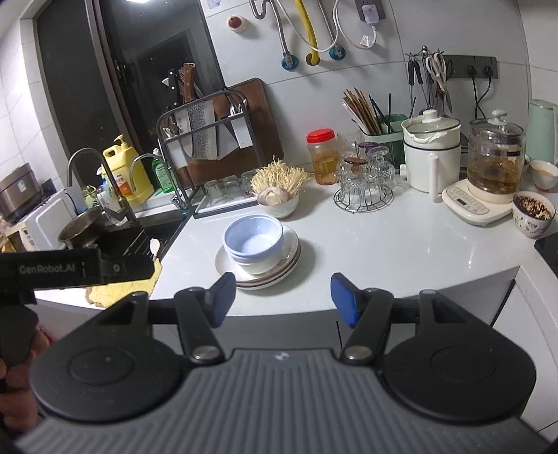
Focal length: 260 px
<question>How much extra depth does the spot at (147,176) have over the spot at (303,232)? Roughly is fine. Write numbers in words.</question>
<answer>forty-seven centimetres</answer>
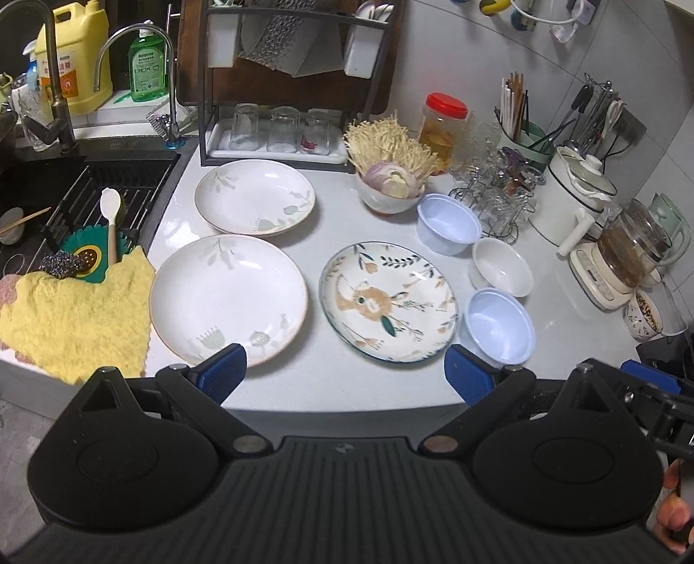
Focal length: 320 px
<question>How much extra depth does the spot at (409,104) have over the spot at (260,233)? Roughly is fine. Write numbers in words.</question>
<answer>twenty-three centimetres</answer>
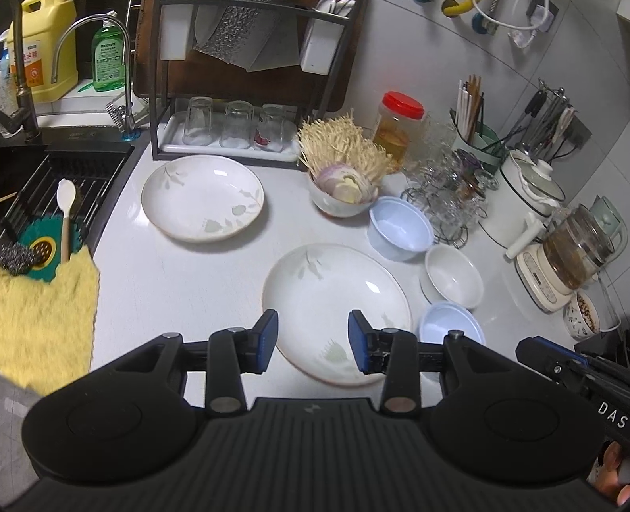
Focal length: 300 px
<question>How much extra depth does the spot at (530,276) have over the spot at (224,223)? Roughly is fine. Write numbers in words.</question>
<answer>ten centimetres</answer>
